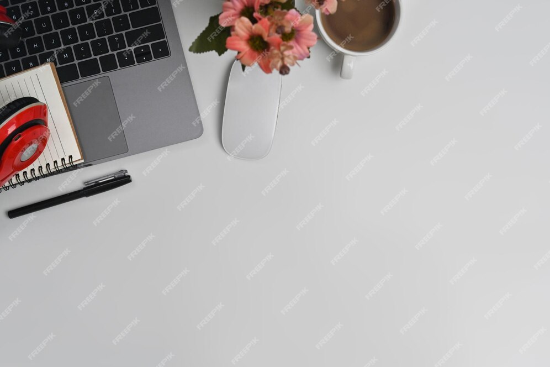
Prompt: What is the distance between the camera and the black pen near (77,194) in centimeters? Tell me briefly.
Response: Around 60.5 cm.

Prompt: Is the pink flower near (253,42) farther from the camera than the keyboard key near (148,30)? Reply YES or NO.
Response: NO

Prompt: what is distance of the pen clip near (106,177) to the camera
Answer in centimeters. Tell me briefly.
Response: It's 60.8 cm away.

Prompt: The laptop trackpad near (96,119) — depth in centimeters? Tell me briefly.
Response: The laptop trackpad near (96,119) sits about 59.4 cm away.

Prompt: What distance separates the black pen near (77,194) from the white wireless mouse near (250,112) in centimeters? Tell me briefly.
Response: 20.3 cm

